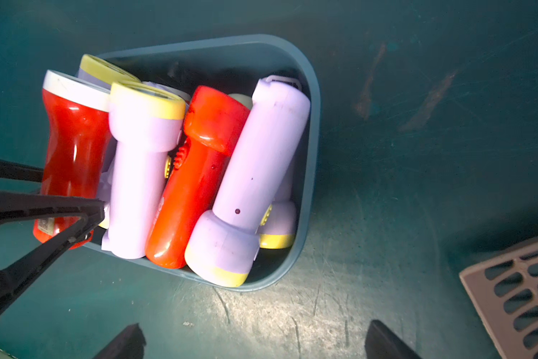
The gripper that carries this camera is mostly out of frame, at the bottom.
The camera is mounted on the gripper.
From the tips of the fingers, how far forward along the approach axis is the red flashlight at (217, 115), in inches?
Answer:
Projected onto the approach axis, the distance from the fingertips to the red flashlight at (217, 115) comes to 4.5 inches.
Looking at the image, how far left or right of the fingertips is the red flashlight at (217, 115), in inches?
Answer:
The lateral move that lines the hand up with the red flashlight at (217, 115) is 1.0 inches left.
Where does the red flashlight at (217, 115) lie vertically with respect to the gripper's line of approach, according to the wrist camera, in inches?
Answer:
In the wrist view, the vertical jog that puts the tool tip in line with the red flashlight at (217, 115) is 2.6 inches up.
